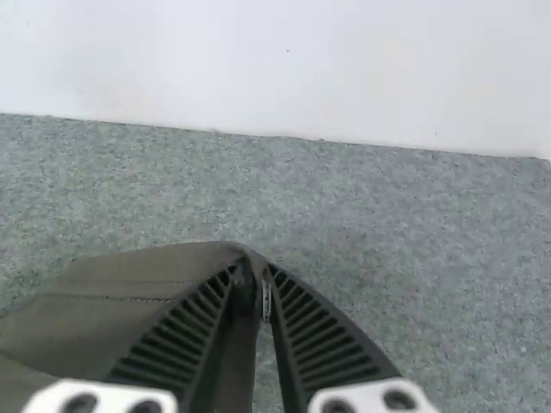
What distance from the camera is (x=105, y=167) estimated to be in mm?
474

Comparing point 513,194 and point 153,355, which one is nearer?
point 153,355

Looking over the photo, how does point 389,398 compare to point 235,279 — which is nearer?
point 389,398

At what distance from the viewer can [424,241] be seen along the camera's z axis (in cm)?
44.9

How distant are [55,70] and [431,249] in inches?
18.18

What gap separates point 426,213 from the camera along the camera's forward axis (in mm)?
469

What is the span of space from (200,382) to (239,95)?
41.6 centimetres

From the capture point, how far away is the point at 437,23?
1.268 ft

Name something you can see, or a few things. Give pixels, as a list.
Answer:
- olive shirt (113, 301)

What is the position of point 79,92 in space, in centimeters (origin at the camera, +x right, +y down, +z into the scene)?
(-22.3, -12.8, 45.7)

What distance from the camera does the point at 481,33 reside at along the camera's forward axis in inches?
15.47

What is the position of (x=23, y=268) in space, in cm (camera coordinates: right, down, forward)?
(-25.3, 6.7, 40.1)

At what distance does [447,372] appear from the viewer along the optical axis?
0.38 m

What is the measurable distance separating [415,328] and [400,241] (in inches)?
3.83

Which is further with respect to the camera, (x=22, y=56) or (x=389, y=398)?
(x=22, y=56)

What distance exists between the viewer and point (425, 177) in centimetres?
50.0

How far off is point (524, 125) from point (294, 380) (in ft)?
1.74

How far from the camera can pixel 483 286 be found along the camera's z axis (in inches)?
16.69
